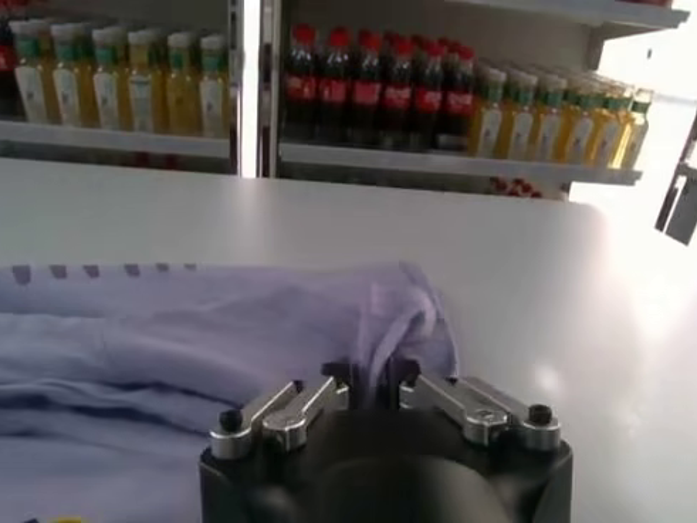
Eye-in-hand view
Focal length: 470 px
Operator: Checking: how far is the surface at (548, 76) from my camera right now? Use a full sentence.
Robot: The camera depth at the surface at (548, 76) is 109.8 centimeters.
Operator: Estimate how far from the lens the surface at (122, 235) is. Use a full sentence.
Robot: In camera coordinates, the surface at (122, 235) has a depth of 38.1 centimeters.
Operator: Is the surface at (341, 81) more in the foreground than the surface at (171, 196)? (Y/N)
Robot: N
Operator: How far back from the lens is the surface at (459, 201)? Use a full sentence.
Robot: The estimated depth of the surface at (459, 201) from the camera is 54.5 centimeters.
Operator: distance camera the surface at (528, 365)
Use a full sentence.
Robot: The surface at (528, 365) appears at a camera distance of 27.3 centimeters.
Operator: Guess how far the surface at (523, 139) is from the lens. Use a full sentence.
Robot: The estimated depth of the surface at (523, 139) from the camera is 109.4 centimeters.
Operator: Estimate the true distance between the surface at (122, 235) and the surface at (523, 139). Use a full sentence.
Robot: Going straight from the surface at (122, 235) to the surface at (523, 139) covers 96.2 centimeters.
